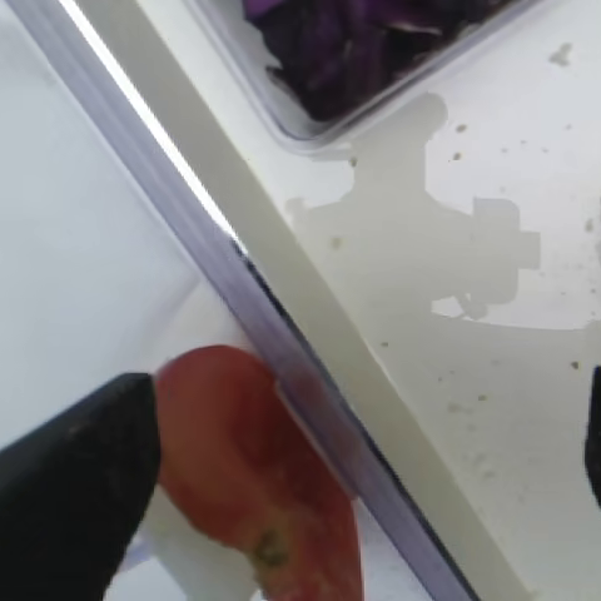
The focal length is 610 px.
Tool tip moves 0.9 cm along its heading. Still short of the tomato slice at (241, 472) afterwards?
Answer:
Yep.
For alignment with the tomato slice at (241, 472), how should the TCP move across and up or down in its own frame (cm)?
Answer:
left: 3.2; down: 3.0
